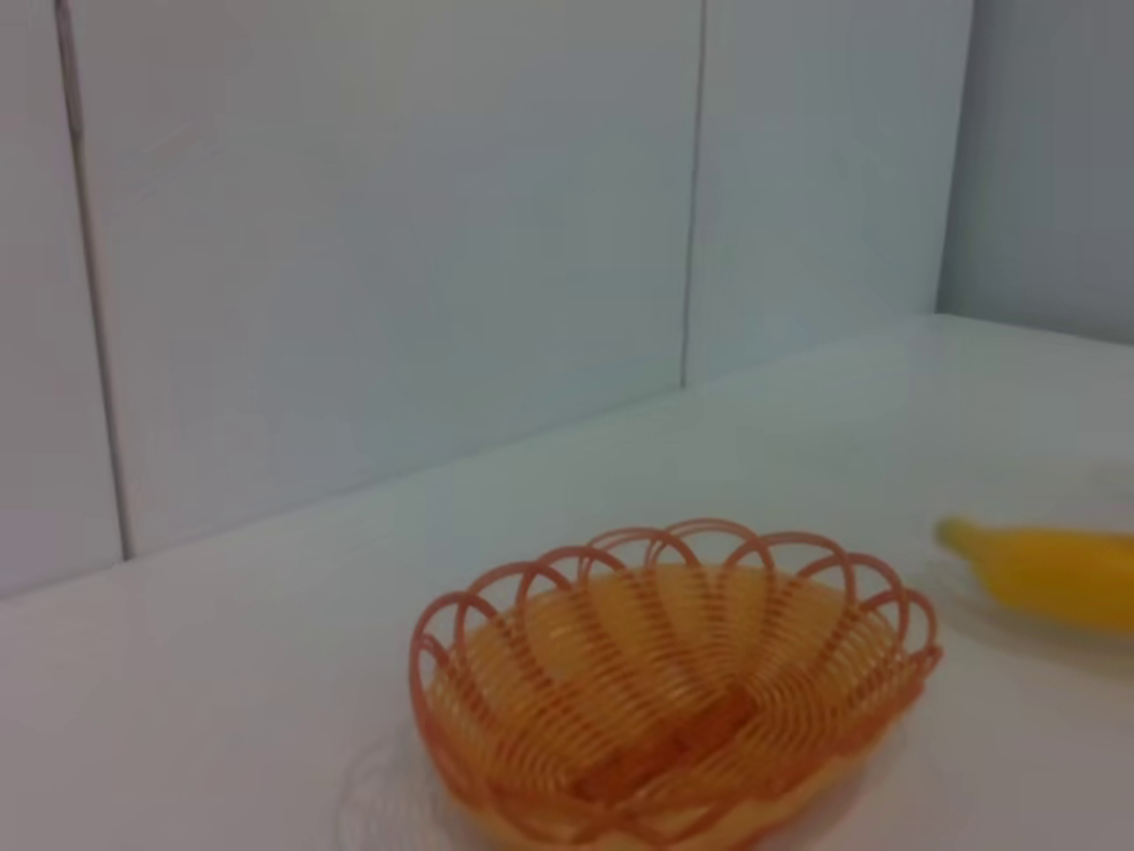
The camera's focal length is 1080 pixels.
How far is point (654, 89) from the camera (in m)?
0.636
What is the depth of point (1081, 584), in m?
0.412
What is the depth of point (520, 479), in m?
0.569
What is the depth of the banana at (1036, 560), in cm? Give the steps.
Physical size: about 3.3 cm
Edges: (1031, 614), (1039, 529)
Size in pixels = sqrt((1039 - 1031)^2 + (614 - 529)^2) = 85 px
Depth = focal length * physical size / size in pixels = 1080 * 3.3 / 85 = 41.9 cm
